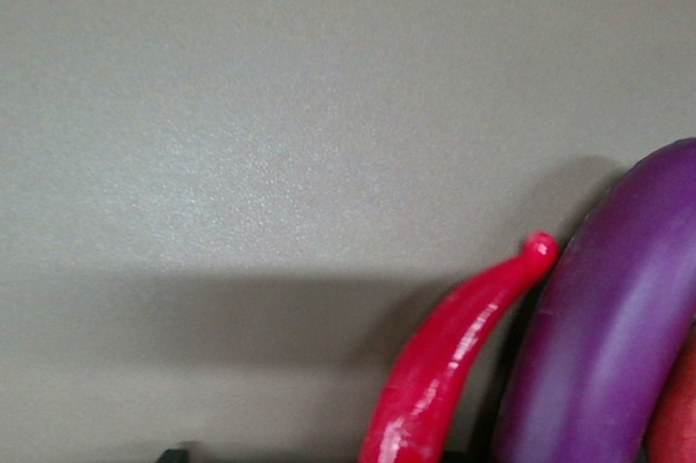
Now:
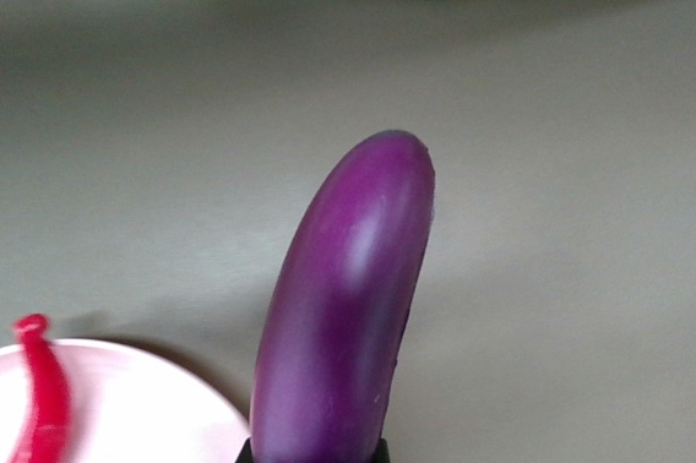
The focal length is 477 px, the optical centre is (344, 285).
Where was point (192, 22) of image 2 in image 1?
out of view
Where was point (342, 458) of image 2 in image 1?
moved
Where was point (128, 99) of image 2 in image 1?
out of view
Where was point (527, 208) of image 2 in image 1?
out of view
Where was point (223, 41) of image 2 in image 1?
out of view
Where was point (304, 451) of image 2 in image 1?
moved
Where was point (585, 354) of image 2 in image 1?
out of view
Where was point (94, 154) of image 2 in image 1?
out of view
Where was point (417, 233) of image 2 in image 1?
moved
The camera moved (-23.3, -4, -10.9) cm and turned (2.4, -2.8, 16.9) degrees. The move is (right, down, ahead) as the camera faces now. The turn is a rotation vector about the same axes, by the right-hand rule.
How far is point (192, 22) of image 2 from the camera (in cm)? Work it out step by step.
Same point in image 1: out of view, so can't triangulate
Estimated depth: about 24.7 cm
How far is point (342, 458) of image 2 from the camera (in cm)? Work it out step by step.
Same point in image 1: it moved, so can't triangulate
Estimated depth: about 11.9 cm
